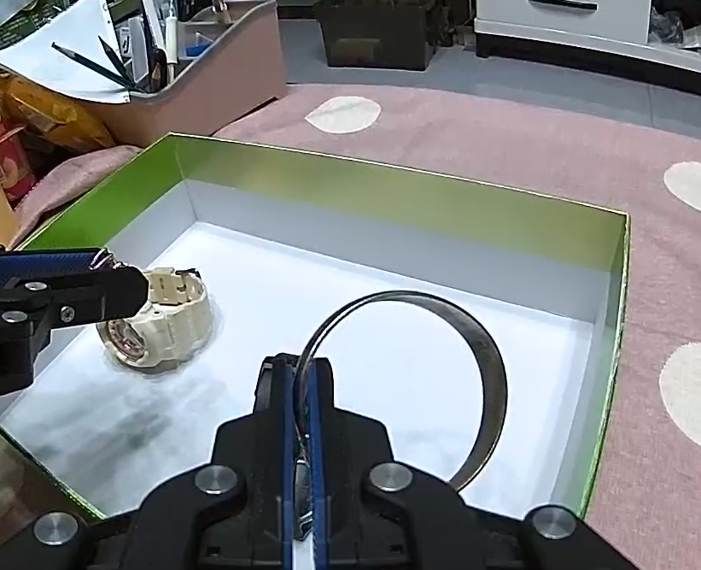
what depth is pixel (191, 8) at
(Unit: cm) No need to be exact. The depth is 46 cm.
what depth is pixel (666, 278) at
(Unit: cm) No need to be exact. The depth is 28 cm.
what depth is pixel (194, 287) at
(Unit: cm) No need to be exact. The depth is 29 cm.
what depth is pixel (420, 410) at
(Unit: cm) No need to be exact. The depth is 24 cm.
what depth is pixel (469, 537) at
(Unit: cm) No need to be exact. The depth is 7 cm.
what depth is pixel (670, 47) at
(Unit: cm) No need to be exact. The depth is 134 cm.
